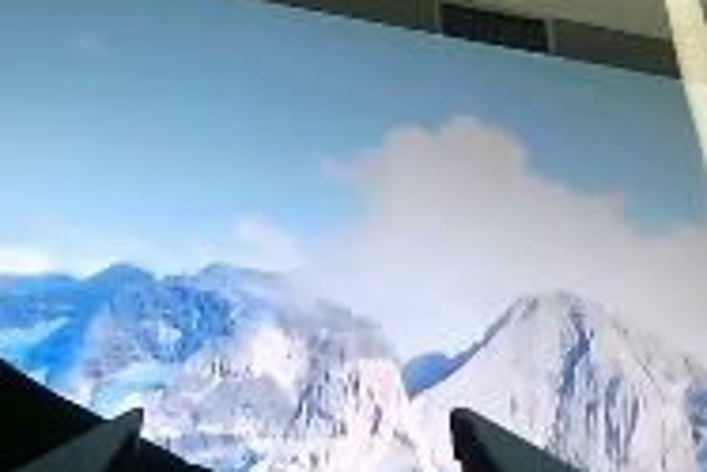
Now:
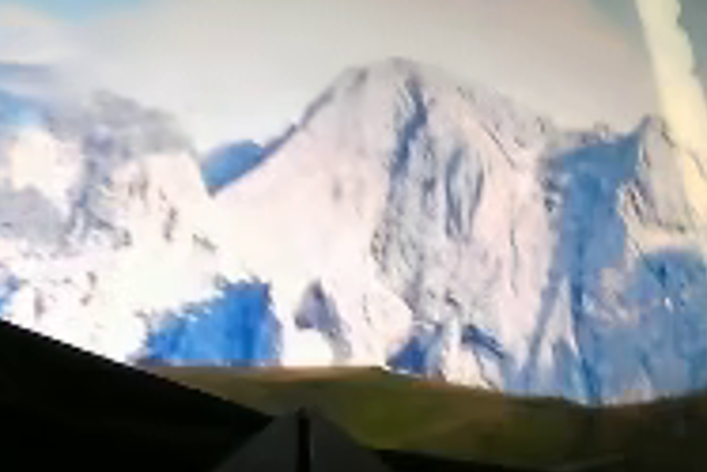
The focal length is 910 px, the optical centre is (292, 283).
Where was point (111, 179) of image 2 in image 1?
[330, 375]
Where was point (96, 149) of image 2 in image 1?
[318, 348]
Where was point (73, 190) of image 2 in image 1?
[300, 382]
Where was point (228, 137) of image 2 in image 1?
[423, 349]
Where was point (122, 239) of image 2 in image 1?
[339, 429]
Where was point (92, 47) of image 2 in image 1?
[319, 263]
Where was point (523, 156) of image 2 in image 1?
[672, 390]
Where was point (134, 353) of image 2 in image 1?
out of view
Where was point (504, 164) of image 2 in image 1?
[656, 395]
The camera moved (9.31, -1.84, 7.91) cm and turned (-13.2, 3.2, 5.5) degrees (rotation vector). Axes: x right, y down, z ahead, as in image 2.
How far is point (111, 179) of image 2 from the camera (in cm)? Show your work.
Match in image 1: (330, 375)
Lens distortion: small
With the camera's turn undone = (330, 375) rotated by (13.2, -3.2, -5.5) degrees = (278, 163)
Parallax in x = 278 - 111 = 167 px
Pixels from centre = 278 - 292 = -14 px
Depth = (focal length × move right - pixels from centre × move ahead) / parallax = (910 × 9.31 - (-14) × 7.91) / 167 = (8472.1 - (-110.74)) / 167 = 8582.84 / 167 = 51.4 cm
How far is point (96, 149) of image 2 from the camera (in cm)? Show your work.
Match in image 1: (318, 348)
Lens distortion: small
With the camera's turn undone = (318, 348) rotated by (13.2, -3.2, -5.5) degrees = (263, 137)
Parallax in x = 263 - 96 = 167 px
Pixels from centre = 263 - 292 = -29 px
Depth = (focal length × move right - pixels from centre × move ahead) / parallax = (910 × 9.31 - (-29) × 7.91) / 167 = (8472.1 - (-229.39)) / 167 = 8701.49 / 167 = 52.1 cm
